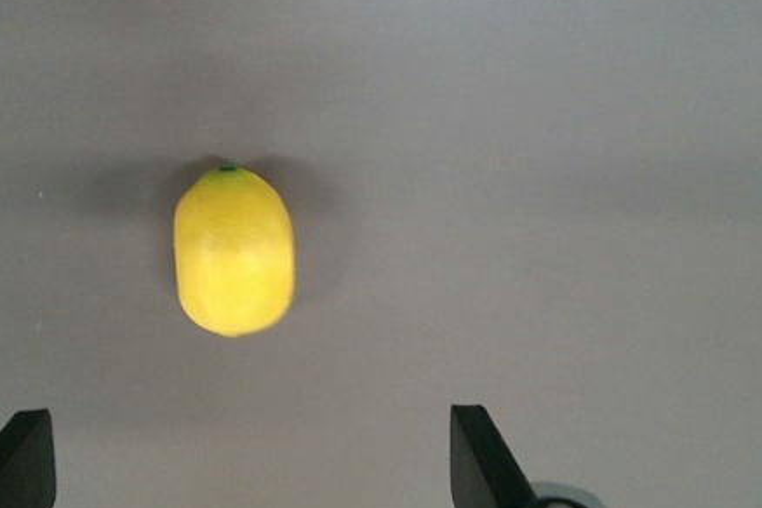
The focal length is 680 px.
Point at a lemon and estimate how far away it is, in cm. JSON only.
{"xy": [233, 247], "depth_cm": 31.4}
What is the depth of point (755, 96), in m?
0.35
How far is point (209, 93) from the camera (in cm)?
34.9
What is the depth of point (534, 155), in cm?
36.1
